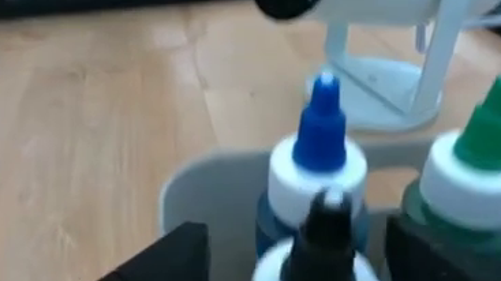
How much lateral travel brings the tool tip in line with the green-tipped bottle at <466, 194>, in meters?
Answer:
Right 0.046 meters
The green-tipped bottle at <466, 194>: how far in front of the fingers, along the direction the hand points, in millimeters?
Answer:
13 millimeters
